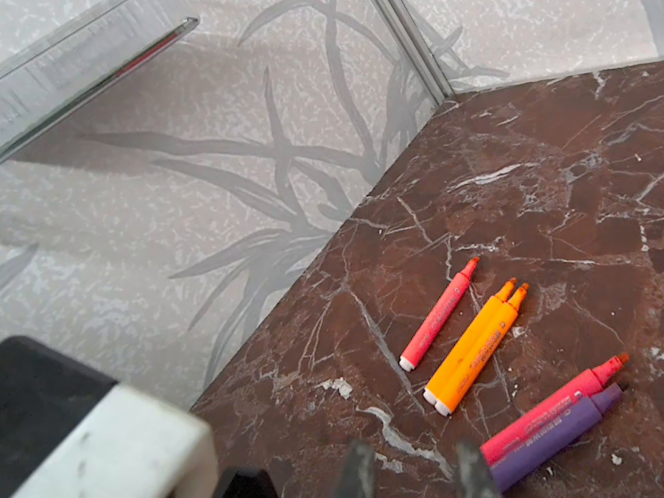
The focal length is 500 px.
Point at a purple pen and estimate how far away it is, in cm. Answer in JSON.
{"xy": [570, 426], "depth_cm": 31.8}
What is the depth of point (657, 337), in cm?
34.1
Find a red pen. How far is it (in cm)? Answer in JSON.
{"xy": [457, 288], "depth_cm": 47.6}
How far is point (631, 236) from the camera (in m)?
0.42
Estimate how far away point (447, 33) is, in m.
0.82
